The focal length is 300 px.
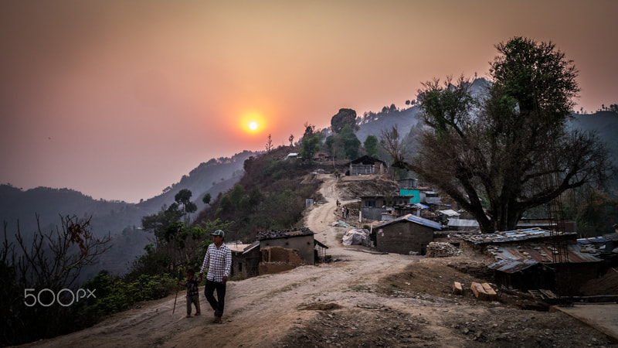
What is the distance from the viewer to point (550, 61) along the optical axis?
18.9 m

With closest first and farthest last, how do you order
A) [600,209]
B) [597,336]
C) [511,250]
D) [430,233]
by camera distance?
[597,336]
[511,250]
[430,233]
[600,209]

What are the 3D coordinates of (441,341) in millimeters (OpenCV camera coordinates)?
(2348, 2964, 5332)

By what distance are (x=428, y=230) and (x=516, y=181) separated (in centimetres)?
755

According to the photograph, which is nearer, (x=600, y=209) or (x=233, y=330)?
(x=233, y=330)

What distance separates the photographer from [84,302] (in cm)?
1014

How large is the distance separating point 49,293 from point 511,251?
17.7m

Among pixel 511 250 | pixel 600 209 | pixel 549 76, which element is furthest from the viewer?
pixel 600 209

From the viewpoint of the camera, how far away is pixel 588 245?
14.6 metres

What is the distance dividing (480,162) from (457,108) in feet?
13.6

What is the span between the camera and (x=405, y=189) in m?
50.9

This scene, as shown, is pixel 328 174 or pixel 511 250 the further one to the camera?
pixel 328 174

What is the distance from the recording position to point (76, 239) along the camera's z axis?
8750mm

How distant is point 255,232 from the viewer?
4241 cm

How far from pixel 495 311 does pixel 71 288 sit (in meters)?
12.4

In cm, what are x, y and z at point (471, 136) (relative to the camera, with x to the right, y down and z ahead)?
(1010, -233, 1869)

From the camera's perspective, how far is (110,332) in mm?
6574

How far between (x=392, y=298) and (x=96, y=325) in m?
8.07

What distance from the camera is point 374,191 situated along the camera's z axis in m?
56.2

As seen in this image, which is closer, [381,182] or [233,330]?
[233,330]

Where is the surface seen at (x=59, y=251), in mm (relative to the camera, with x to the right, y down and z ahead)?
(-7425, 2307, 8938)

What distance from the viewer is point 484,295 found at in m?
9.20

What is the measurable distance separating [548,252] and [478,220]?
7203 mm
